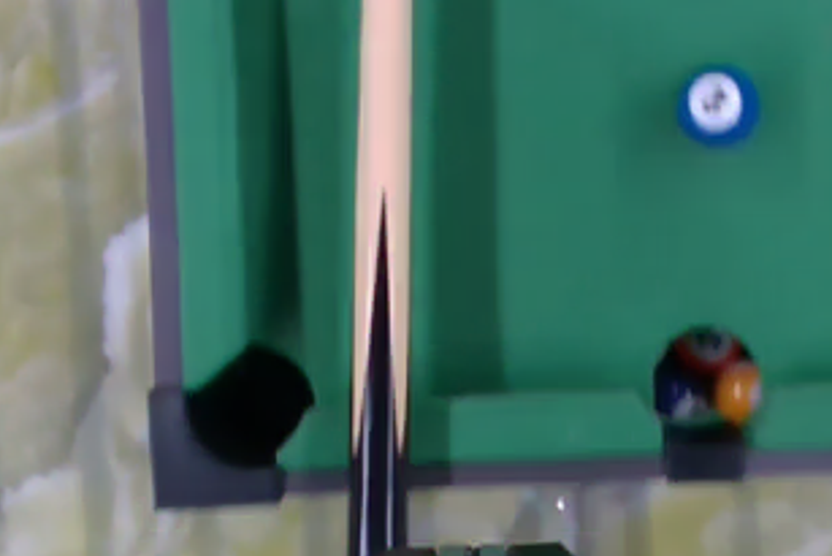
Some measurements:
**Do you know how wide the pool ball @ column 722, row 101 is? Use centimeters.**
About 2.3 cm.

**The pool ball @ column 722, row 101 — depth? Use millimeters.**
About 358 mm.

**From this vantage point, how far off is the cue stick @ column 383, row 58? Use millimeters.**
About 351 mm.

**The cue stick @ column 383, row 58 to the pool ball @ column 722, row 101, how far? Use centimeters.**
About 10.0 cm.

